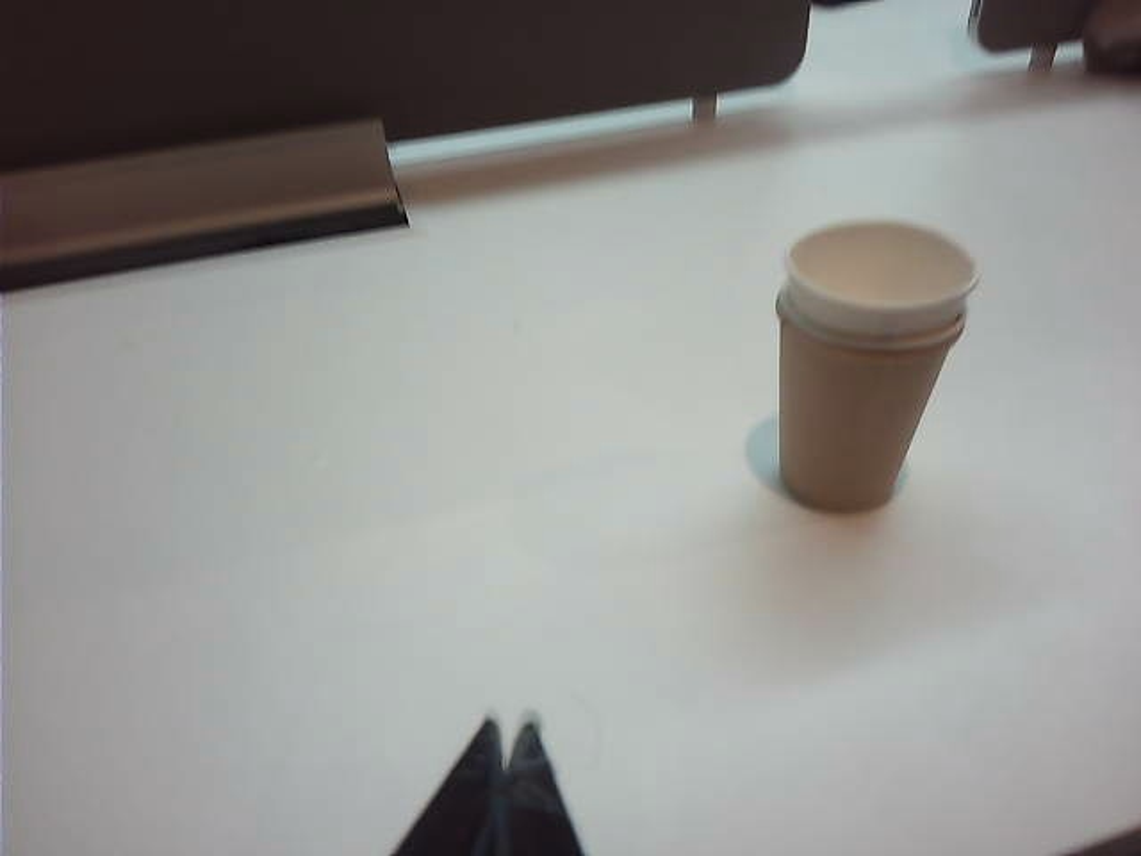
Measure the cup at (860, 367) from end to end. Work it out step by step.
Physical size ~ 12.9 cm
Opposite edges: (831, 508), (890, 224)
Size in pixels = sqrt((890 - 831)**2 + (508 - 224)**2) = 290 px
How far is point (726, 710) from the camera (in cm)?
30.2
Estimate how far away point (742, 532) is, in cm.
37.1
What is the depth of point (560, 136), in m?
0.80
